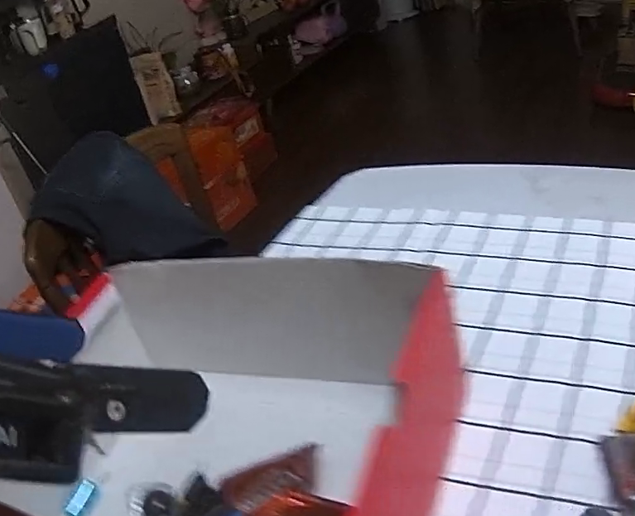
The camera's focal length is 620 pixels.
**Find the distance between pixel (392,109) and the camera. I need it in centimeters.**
291.9 centimeters

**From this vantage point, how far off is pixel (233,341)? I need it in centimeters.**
47.1 centimeters

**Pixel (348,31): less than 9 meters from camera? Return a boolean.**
True

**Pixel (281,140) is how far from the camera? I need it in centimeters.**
295.9 centimeters

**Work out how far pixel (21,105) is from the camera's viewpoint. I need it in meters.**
2.120 meters

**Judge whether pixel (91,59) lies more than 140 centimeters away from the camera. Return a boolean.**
True

